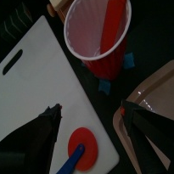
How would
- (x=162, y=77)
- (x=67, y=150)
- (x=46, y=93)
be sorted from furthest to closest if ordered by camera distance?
(x=46, y=93), (x=67, y=150), (x=162, y=77)

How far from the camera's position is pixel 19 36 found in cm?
36.4

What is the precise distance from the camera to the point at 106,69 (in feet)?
0.627

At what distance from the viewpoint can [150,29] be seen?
0.246m

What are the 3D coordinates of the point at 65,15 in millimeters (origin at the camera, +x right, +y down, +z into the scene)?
(-35, -89, 223)

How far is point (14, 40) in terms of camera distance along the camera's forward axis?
1.195 feet

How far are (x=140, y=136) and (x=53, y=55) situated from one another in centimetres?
24.1

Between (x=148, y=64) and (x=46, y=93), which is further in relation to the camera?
(x=46, y=93)

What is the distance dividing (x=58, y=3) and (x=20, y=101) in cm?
19.7

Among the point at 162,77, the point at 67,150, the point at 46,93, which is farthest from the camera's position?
the point at 46,93

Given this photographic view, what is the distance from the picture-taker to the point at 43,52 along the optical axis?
1.047 ft

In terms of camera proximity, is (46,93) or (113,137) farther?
(46,93)

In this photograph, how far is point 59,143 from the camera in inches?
9.86

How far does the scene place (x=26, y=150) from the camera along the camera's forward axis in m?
0.072

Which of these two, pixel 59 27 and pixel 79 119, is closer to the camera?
pixel 79 119

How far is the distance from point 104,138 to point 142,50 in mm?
135

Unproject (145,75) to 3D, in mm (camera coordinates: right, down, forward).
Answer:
(100, -14, 229)

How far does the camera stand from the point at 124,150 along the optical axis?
8.43 inches

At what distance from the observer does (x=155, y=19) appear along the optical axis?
24.8 centimetres

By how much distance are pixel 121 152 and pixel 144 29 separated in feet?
0.561

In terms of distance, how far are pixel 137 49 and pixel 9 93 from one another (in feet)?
0.999

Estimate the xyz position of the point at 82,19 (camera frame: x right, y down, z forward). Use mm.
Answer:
(-7, -78, 206)

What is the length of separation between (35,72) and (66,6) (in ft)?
0.502
